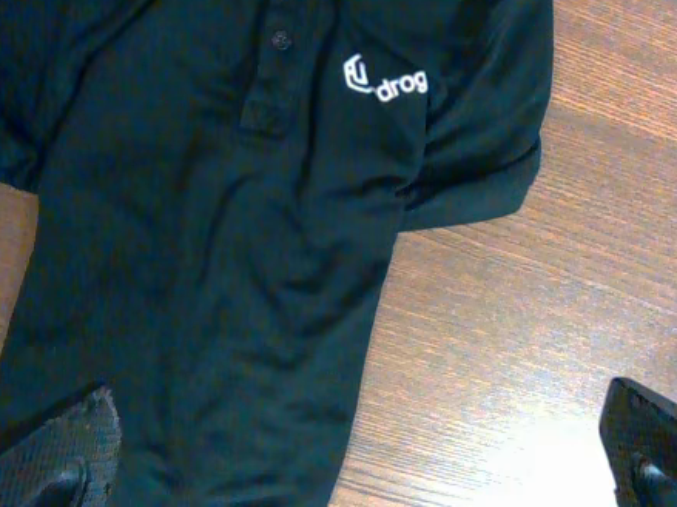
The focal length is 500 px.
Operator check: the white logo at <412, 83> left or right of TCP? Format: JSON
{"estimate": "right"}

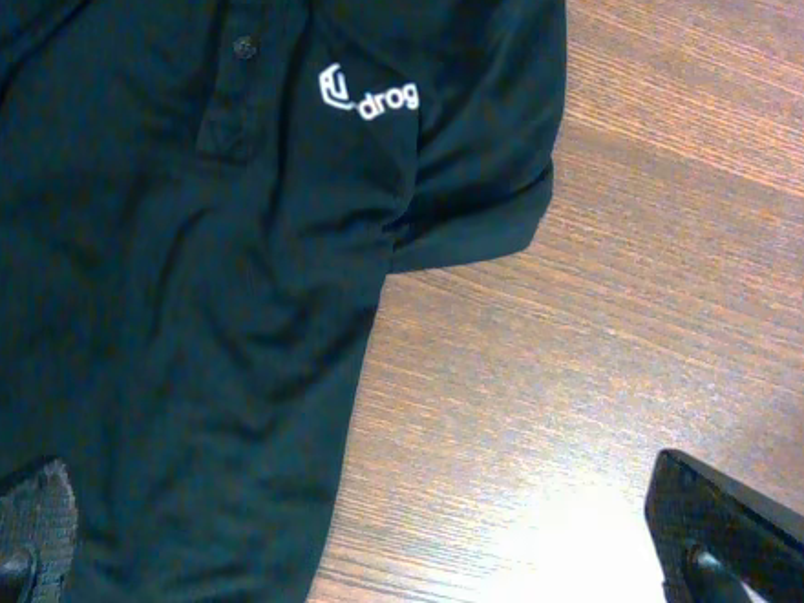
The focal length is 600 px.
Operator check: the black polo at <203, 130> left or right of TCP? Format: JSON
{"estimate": "left"}

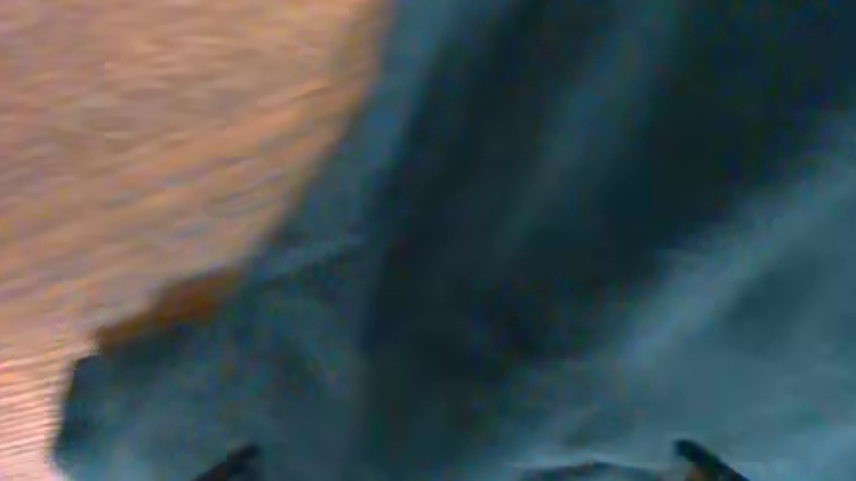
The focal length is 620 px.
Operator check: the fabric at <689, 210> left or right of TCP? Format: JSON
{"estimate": "right"}

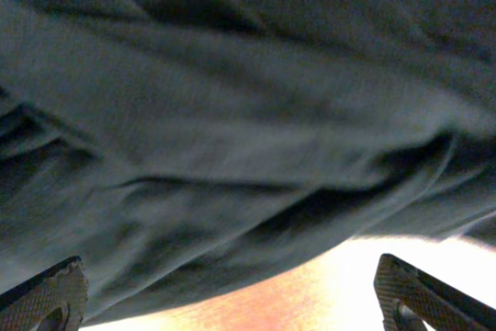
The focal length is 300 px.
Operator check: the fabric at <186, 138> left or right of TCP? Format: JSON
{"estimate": "left"}

